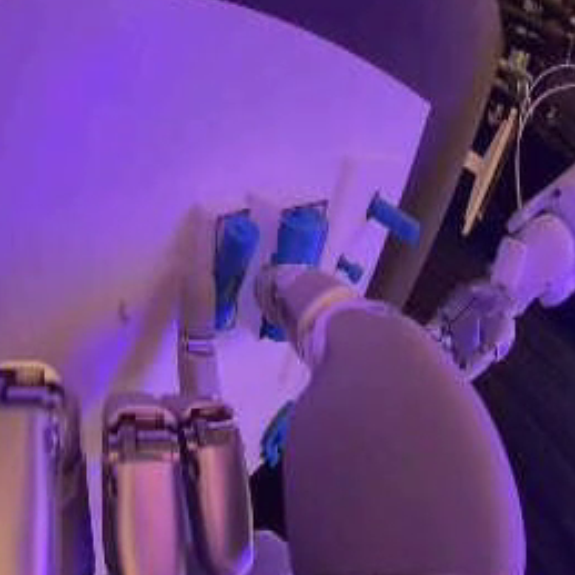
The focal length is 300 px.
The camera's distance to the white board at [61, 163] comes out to 7.2 cm.
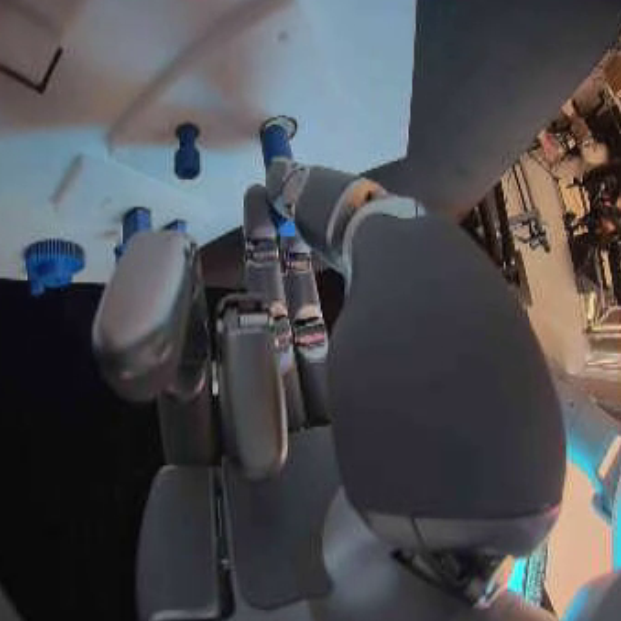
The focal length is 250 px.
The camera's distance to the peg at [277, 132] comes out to 12.0 cm.
